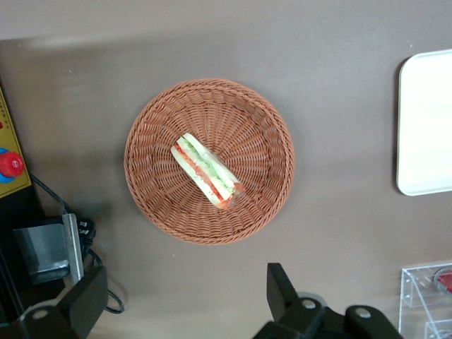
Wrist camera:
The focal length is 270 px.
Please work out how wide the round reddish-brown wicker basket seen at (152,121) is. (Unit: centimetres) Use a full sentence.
The width across the round reddish-brown wicker basket seen at (152,121) works out to 29.1cm.
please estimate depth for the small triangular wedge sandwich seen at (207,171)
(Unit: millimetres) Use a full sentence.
Looking through the camera, the small triangular wedge sandwich seen at (207,171) is about 434mm away.
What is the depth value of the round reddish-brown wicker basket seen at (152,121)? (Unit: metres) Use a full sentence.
The round reddish-brown wicker basket seen at (152,121) sits 0.467m from the camera.
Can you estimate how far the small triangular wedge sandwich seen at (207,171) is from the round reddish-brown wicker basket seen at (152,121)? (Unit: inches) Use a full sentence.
distance from the round reddish-brown wicker basket seen at (152,121) to the small triangular wedge sandwich seen at (207,171) is roughly 5.3in
